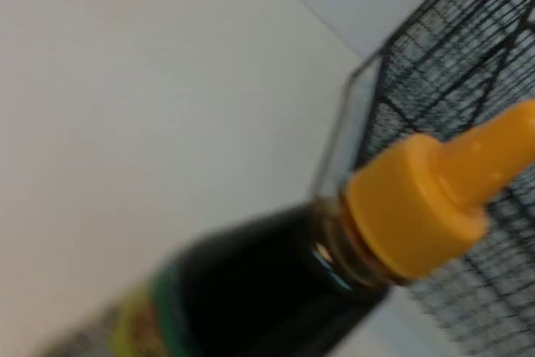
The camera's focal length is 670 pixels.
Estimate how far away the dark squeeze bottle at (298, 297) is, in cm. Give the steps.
Real span ~ 3.7 cm
Edges: (257, 219), (327, 352)
Span in pixels = sqrt((327 - 257)**2 + (352 - 219)**2) = 150 px
Depth = focal length * real span / span in pixels = 670 * 3.7 / 150 = 16.5 cm
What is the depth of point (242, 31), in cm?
44.7
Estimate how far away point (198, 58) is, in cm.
39.4
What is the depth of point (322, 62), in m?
0.513
